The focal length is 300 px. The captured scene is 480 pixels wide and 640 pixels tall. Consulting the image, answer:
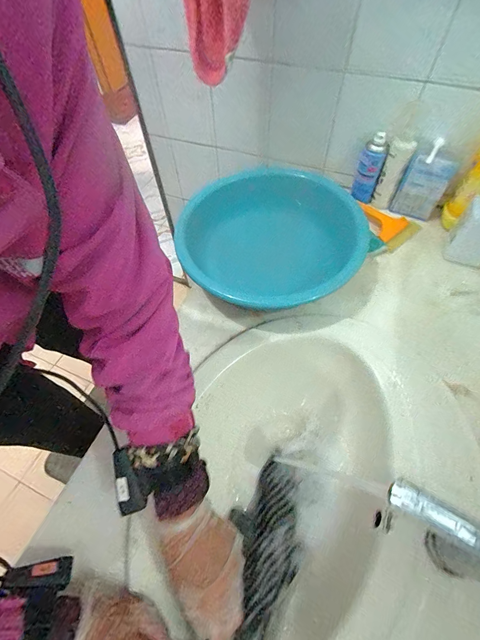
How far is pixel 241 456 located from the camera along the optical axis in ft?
1.749

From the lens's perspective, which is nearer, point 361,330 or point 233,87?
point 361,330

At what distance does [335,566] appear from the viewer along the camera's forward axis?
1.460ft

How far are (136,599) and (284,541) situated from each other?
0.211m

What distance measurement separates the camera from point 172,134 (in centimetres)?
83.6

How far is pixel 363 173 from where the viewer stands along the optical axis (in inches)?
26.20

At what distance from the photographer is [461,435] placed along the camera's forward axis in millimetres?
437

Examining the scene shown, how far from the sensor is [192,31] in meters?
0.498

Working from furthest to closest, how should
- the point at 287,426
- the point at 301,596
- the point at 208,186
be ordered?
the point at 208,186, the point at 287,426, the point at 301,596

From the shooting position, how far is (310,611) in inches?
16.10

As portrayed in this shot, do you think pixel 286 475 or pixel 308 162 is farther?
pixel 308 162

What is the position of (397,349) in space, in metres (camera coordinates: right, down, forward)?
(0.268, 0.050, 0.507)

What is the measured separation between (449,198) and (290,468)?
62.6cm

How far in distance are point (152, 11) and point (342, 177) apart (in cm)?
53.9

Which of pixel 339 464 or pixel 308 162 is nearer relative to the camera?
pixel 339 464

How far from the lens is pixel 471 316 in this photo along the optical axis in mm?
544

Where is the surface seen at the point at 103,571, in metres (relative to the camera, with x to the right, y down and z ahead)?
(-0.178, 0.328, 0.386)

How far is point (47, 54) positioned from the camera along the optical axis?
132 millimetres

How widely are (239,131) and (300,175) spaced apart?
25.4 centimetres

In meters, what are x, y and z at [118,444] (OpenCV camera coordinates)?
(-0.143, 0.147, 0.350)

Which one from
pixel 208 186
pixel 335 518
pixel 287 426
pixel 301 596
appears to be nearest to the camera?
pixel 301 596

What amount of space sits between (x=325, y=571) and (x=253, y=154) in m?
0.888

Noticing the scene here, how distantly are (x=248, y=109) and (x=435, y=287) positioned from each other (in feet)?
1.917
